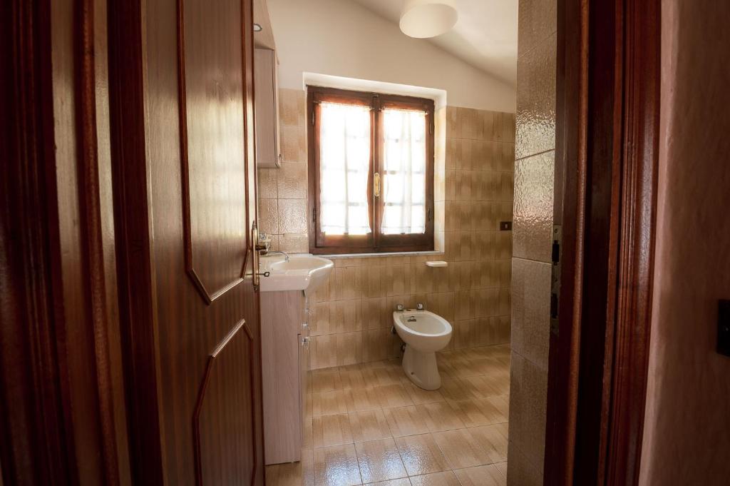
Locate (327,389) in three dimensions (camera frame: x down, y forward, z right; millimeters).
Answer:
(1031, 2080, -264)

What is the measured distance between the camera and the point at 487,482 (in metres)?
1.34

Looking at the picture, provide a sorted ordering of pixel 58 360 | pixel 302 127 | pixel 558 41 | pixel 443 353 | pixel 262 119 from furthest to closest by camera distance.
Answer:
pixel 443 353 → pixel 302 127 → pixel 262 119 → pixel 558 41 → pixel 58 360

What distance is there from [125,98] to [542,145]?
2.63 ft

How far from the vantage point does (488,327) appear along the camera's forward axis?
9.14 feet

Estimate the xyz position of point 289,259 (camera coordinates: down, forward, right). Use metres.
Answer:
(0.11, 1.99, -0.51)

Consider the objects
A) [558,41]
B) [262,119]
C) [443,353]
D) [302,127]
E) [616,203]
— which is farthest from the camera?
[443,353]

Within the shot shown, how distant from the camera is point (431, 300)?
8.53 feet

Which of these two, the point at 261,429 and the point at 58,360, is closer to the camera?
the point at 58,360

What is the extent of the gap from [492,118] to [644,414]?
2687 millimetres

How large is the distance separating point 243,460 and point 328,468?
723 millimetres

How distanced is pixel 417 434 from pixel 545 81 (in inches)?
67.6

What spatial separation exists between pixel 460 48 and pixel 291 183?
1745 mm

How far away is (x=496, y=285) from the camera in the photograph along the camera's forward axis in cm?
279

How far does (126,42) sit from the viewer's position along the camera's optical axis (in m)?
0.36

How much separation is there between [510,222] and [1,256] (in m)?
3.09

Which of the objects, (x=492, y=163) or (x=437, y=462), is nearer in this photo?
(x=437, y=462)

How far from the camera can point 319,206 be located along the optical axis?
2451 millimetres

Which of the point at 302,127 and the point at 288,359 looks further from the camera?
the point at 302,127

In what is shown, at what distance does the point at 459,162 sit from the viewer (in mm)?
2621

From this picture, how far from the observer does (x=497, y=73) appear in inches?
102

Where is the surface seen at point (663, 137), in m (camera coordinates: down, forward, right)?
(-0.18, 0.50, 0.51)

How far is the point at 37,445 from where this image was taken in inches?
10.9
